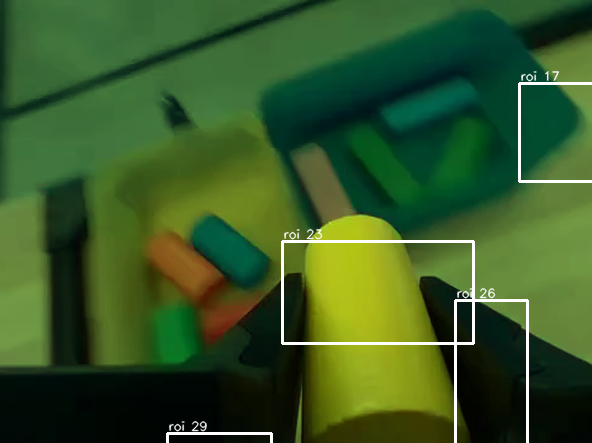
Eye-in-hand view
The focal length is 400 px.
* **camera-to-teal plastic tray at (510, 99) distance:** 29.2 cm
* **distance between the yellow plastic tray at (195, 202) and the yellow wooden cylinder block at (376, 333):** 28.2 cm
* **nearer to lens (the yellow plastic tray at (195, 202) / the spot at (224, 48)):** the yellow plastic tray at (195, 202)
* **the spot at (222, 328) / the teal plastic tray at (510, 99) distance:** 26.7 cm
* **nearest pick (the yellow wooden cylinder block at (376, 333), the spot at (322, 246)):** the yellow wooden cylinder block at (376, 333)
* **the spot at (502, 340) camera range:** 6.7 cm
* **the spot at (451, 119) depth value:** 32.9 cm
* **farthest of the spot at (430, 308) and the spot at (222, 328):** the spot at (222, 328)
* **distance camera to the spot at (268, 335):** 7.1 cm
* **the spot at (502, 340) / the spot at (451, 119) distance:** 29.8 cm
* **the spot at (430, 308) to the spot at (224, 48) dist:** 170.7 cm
